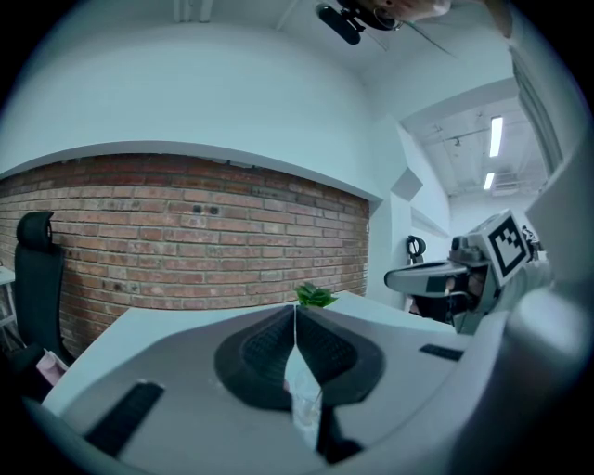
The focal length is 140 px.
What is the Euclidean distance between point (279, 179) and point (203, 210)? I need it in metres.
~0.397 m
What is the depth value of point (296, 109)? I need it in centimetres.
60.0 cm, roughly.
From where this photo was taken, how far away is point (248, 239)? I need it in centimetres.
Depth: 61.8 cm.
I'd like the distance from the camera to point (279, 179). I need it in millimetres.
Close to 697 mm.
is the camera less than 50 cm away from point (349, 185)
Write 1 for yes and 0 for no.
0
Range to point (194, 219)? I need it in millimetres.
The depth is 511 mm.
